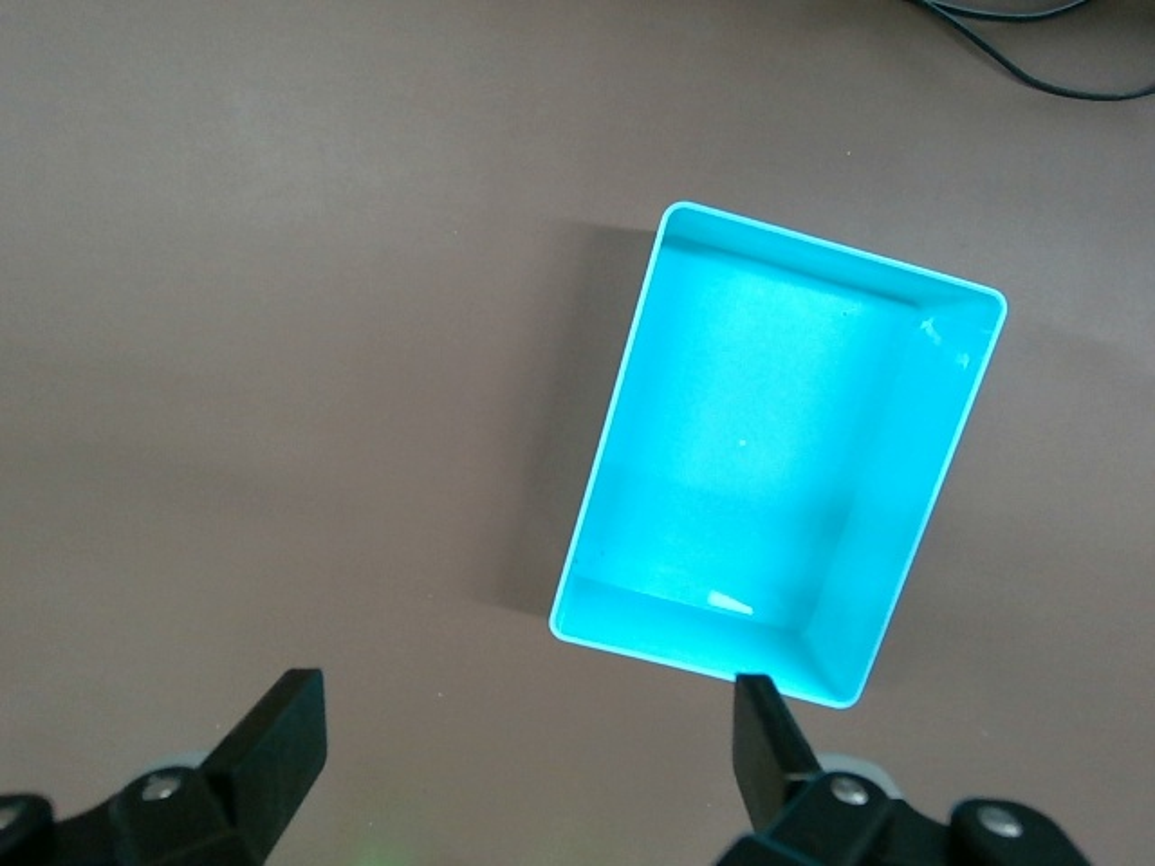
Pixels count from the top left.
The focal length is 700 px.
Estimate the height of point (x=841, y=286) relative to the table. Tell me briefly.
Its height is 0.0 cm.
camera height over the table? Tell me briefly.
The camera is at 57.5 cm.
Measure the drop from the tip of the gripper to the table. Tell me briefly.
The tips are 42.6 cm up.
